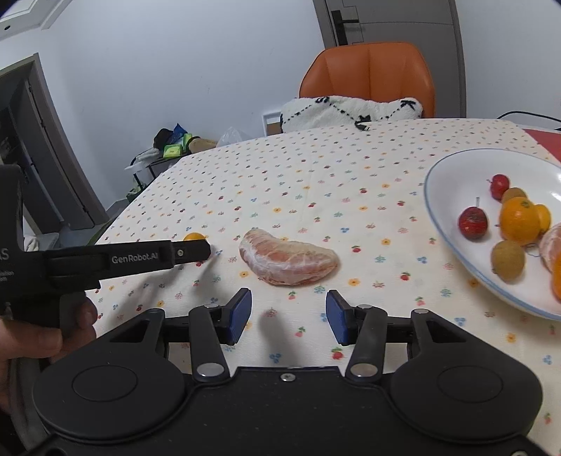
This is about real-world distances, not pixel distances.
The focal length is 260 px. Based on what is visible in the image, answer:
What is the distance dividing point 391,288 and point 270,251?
0.299 feet

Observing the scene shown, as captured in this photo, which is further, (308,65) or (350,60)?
(308,65)

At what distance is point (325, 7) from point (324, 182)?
4.875 ft

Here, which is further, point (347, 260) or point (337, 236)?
point (337, 236)

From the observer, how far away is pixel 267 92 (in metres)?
1.518

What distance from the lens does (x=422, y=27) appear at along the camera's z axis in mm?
1038

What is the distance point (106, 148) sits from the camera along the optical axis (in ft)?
6.408

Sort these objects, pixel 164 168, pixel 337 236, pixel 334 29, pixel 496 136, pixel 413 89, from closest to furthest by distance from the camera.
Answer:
pixel 337 236
pixel 496 136
pixel 413 89
pixel 334 29
pixel 164 168

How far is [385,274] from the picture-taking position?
0.176m

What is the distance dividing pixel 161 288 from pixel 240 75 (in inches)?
64.80

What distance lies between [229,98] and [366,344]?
1.818 meters

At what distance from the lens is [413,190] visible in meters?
0.242

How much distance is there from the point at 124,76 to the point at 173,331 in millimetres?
2266

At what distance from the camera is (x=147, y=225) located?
32.6 cm

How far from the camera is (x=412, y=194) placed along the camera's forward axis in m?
0.237

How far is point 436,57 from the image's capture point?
114.0 centimetres

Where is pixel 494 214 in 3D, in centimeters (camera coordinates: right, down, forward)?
(18.3, -1.5, 17.9)

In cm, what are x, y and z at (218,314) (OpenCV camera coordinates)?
(-2.8, 3.3, 10.0)

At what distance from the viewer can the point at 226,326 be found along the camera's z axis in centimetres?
9.3

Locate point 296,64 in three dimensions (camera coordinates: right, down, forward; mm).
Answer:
(54, -1022, 1372)

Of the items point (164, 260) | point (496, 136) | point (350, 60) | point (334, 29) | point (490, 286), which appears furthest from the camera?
point (334, 29)

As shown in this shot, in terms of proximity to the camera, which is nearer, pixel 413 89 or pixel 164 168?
pixel 413 89

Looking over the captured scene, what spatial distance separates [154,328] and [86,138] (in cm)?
283.3
